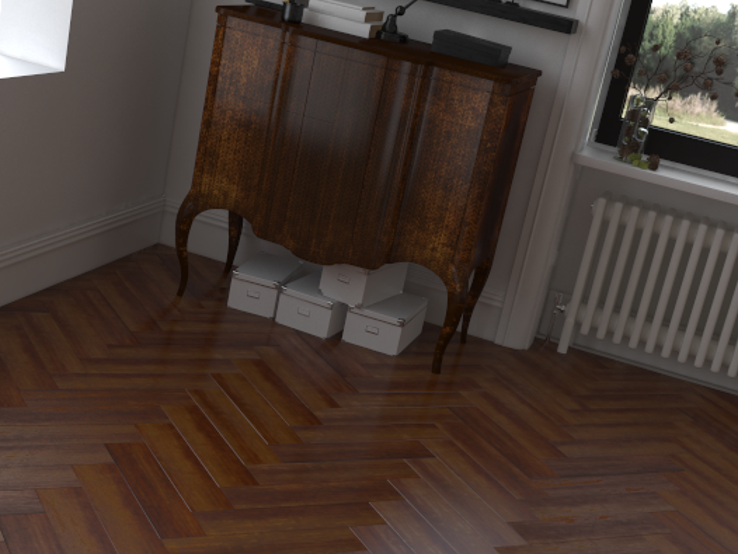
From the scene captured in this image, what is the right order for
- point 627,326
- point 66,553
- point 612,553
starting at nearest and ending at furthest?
point 66,553
point 612,553
point 627,326

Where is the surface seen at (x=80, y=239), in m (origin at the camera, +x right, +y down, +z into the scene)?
(-1.19, -0.16, 5.19)

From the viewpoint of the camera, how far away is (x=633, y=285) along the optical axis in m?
5.41

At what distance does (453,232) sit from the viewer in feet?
15.8

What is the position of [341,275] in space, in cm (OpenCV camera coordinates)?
(-11, 0, 509)

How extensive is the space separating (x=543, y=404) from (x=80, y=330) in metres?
1.81

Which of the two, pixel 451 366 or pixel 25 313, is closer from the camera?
pixel 25 313

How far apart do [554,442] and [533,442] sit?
0.31 feet

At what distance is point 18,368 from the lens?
4.23m

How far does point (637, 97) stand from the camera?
5200 mm

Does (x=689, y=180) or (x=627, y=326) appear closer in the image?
(x=689, y=180)

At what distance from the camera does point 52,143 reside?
190 inches

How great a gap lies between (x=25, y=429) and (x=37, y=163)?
1.33 m

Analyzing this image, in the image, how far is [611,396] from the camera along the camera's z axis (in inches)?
203

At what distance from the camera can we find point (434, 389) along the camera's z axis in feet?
15.8

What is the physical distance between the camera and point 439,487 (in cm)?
399

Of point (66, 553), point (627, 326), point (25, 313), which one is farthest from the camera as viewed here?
point (627, 326)

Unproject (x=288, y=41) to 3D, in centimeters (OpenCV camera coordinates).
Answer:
(-31, -90, 481)

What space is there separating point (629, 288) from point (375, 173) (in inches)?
52.9

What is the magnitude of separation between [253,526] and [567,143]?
2436 mm

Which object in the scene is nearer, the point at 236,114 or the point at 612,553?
the point at 612,553

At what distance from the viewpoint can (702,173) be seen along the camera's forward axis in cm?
537

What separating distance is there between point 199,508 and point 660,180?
255 cm
